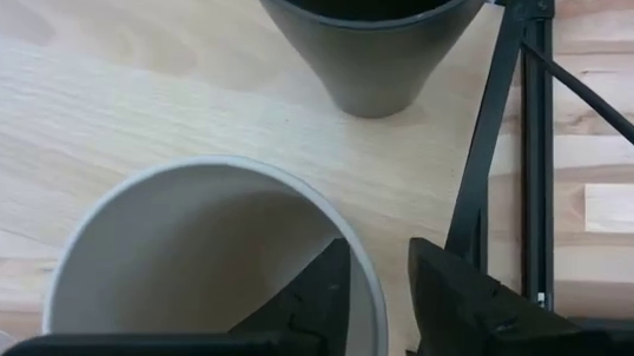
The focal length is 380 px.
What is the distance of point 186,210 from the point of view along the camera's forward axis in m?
0.12

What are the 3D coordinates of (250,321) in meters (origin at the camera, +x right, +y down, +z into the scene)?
(-0.011, 0.023, 0.063)

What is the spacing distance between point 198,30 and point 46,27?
9.9 cm

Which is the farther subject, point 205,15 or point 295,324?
point 205,15

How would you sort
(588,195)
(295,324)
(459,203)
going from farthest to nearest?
1. (588,195)
2. (459,203)
3. (295,324)

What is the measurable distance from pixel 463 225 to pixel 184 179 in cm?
15.6

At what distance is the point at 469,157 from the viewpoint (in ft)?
0.67

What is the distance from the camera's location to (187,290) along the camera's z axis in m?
0.14

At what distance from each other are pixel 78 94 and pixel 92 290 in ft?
0.61

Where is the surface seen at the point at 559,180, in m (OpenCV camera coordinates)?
(0.219, 0.003, 0.330)

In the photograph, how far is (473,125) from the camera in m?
0.21

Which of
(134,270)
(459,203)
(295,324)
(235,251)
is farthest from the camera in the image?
(459,203)

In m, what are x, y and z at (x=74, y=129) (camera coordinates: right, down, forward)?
(-0.147, -0.030, 0.243)

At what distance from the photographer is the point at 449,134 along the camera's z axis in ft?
0.68

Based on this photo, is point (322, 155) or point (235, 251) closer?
point (235, 251)

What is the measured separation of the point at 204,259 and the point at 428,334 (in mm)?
92

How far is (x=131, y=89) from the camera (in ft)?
0.78

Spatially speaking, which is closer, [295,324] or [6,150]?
[295,324]

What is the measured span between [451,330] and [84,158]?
241 mm

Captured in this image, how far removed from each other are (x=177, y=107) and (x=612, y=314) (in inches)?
15.22

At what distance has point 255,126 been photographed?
0.23m

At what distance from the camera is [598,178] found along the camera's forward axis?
0.33 metres

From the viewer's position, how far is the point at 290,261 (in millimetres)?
209
